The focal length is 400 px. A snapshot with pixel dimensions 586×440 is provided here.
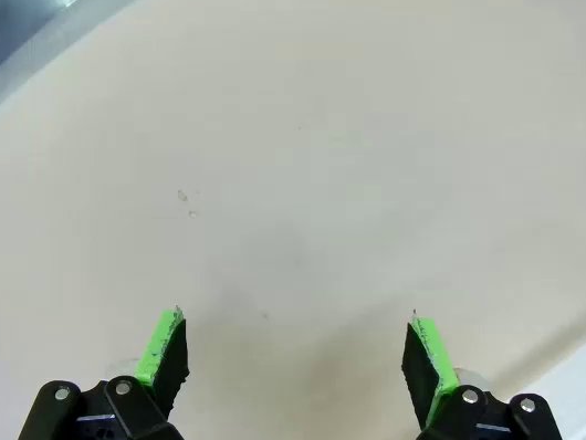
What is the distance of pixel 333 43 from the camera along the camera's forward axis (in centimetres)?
25.4

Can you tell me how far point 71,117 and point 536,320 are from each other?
0.361m

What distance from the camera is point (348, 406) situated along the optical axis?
22.7 centimetres

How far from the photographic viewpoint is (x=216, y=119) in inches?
10.08

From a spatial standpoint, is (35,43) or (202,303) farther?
(35,43)

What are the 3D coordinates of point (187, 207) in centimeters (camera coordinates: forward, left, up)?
(25.1, 6.8, 0.8)

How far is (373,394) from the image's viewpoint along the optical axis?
0.227 meters

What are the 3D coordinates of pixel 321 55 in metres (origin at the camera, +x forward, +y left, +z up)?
(0.254, -0.020, 0.110)

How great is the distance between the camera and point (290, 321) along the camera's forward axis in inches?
9.33

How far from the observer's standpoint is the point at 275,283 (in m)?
0.240

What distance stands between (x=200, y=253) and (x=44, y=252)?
12.7 centimetres

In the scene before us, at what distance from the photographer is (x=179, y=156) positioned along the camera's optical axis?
256 millimetres

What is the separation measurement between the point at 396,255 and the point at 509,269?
2.96 inches

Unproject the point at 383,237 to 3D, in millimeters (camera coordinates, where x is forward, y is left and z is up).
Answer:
(237, -54, -10)

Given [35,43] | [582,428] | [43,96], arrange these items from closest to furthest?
[582,428], [43,96], [35,43]

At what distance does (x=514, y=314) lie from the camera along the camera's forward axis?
0.731 ft

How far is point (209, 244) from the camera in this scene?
247mm

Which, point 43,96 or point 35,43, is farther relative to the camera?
point 35,43

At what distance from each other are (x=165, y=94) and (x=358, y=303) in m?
0.191

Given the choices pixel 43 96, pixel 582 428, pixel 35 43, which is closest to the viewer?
pixel 582 428

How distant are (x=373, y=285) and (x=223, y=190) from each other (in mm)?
109

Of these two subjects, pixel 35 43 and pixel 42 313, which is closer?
pixel 42 313

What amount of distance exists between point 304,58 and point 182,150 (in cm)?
10.2
